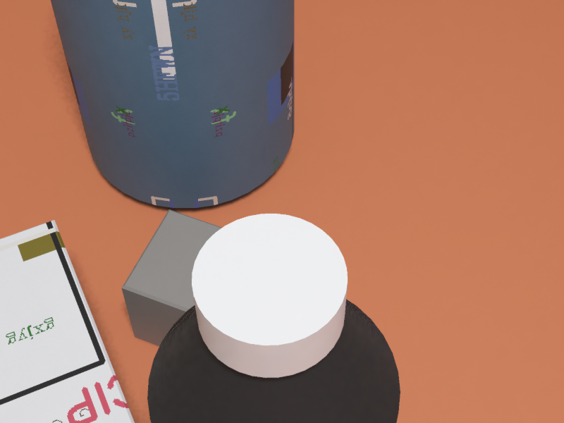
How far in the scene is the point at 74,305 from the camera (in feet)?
0.986

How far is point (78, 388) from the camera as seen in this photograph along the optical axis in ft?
0.932

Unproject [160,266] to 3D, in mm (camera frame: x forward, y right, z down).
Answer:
(333, -41, 18)

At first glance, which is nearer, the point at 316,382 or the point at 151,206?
the point at 316,382

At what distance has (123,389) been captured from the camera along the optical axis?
1.130ft

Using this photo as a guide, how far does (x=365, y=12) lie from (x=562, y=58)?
0.299ft

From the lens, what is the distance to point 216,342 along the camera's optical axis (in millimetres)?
189

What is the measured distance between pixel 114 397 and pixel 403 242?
0.142 m

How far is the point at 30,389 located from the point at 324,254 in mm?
129

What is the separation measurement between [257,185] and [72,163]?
78 mm

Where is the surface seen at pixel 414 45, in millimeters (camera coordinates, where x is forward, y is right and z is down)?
(443, 59, -74)

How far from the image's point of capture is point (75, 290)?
0.304 metres

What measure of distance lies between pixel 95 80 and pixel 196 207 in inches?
2.73

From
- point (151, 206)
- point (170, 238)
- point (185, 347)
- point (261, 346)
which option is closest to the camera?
point (261, 346)

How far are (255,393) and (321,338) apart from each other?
21 millimetres

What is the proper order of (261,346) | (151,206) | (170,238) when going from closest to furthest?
(261,346) < (170,238) < (151,206)

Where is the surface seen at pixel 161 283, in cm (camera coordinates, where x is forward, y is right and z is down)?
(32.8, -4.0, 2.4)

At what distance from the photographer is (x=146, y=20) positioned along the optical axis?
12.00 inches

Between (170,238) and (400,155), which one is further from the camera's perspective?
(400,155)

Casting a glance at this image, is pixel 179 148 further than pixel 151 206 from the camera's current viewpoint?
No

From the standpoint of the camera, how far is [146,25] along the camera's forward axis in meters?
0.306

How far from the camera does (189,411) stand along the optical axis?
0.686 feet

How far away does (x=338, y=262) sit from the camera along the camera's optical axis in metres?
0.192
